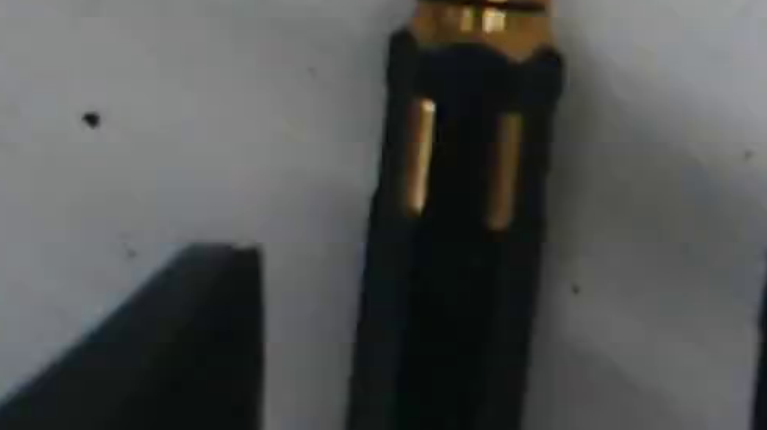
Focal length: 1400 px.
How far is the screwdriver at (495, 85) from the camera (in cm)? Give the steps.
True size ≈ 1.8 cm
Edge pixels: (386, 73), (561, 93)
Apparent size = √((561 - 386)² + (93 - 73)²) = 176 px
Depth = focal length × true size / apparent size = 1400 × 1.8 / 176 = 14.3 cm
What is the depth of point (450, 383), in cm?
14.1
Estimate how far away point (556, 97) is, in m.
0.15
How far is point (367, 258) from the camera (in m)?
0.15
